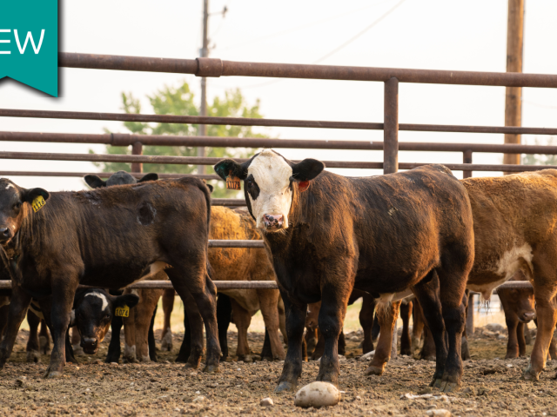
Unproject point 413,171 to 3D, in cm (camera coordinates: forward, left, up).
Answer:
(524, -102, 28)

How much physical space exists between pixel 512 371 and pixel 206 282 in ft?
8.80

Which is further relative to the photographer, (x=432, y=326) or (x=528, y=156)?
(x=528, y=156)

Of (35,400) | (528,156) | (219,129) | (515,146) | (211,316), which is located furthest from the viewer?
(528,156)

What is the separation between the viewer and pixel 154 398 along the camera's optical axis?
14.0ft

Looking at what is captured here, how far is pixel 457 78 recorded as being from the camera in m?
6.11

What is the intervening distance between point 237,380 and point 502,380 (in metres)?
1.92

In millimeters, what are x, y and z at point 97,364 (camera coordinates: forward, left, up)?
(6616, 1729, -1488)

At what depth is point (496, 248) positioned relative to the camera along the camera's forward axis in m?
5.29

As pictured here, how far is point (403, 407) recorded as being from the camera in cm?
386

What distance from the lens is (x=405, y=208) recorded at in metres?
4.75

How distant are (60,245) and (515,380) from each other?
3721 millimetres

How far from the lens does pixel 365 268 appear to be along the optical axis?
4.62 metres

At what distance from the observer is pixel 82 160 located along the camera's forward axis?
724 centimetres

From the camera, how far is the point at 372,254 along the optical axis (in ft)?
15.1

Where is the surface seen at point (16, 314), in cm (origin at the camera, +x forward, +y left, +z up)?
(580, 219, -89)

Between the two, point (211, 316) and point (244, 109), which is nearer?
point (211, 316)

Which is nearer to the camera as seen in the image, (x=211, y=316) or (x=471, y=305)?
(x=211, y=316)

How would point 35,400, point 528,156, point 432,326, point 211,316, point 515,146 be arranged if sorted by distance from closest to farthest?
1. point 35,400
2. point 432,326
3. point 211,316
4. point 515,146
5. point 528,156

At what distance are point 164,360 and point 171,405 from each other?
152 inches

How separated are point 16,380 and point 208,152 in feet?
116

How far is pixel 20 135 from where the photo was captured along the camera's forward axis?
21.7 ft

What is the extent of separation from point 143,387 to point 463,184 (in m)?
2.92
